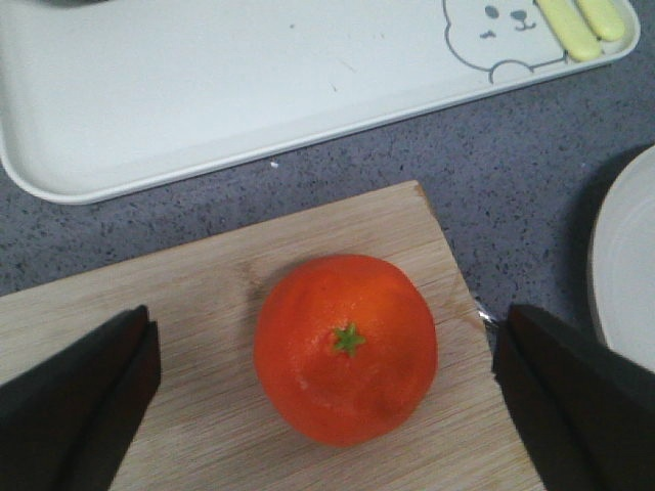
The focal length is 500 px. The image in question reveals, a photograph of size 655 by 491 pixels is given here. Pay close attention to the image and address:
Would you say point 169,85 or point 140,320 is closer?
point 140,320

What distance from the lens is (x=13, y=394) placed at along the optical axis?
0.226 ft

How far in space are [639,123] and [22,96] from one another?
35.3cm

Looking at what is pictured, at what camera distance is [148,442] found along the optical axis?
0.20 meters

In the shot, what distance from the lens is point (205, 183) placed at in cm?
25.6

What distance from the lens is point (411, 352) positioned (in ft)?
0.57

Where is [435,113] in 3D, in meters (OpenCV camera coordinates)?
(0.063, -0.064, 0.294)

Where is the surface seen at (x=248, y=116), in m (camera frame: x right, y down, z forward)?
(-0.043, -0.057, 0.270)

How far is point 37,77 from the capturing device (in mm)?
262

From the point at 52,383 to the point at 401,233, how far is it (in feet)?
0.62

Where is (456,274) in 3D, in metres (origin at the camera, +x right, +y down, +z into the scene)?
(0.062, 0.025, 0.244)

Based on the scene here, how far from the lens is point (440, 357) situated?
0.23 metres

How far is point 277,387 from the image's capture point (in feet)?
0.58

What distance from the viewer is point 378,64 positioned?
0.967 feet

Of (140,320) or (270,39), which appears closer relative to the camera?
(140,320)

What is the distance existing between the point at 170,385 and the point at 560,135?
0.834ft

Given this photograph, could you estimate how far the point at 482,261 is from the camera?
0.27 meters

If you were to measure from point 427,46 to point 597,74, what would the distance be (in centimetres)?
11.4

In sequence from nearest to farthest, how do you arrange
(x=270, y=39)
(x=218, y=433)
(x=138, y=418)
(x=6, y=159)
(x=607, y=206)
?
(x=138, y=418)
(x=218, y=433)
(x=6, y=159)
(x=607, y=206)
(x=270, y=39)

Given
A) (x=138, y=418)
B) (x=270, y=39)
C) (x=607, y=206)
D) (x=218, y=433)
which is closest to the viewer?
(x=138, y=418)

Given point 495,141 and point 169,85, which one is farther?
point 495,141

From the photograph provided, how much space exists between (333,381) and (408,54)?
0.21 m

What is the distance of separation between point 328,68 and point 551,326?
23.1cm
